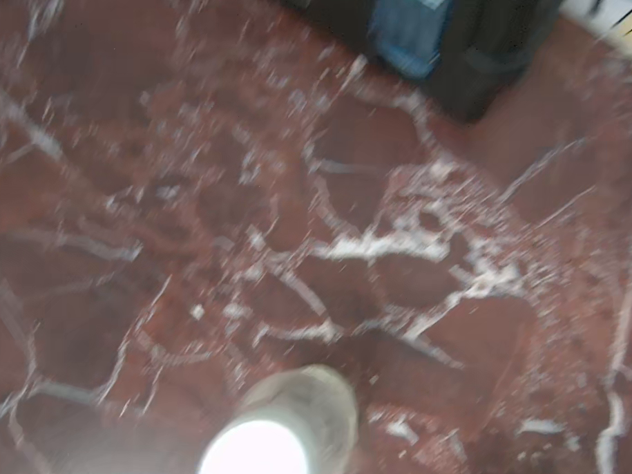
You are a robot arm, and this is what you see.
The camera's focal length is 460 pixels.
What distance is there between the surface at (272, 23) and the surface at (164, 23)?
Approximately 92 mm
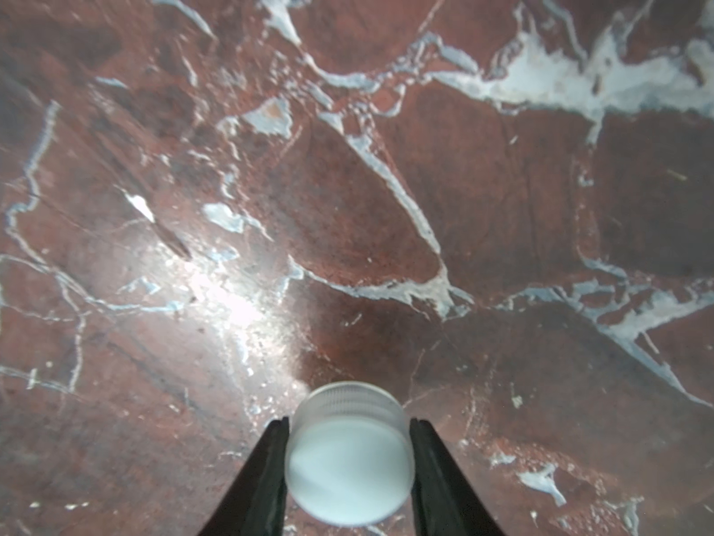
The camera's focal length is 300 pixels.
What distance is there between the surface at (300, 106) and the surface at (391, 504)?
Approximately 109 mm
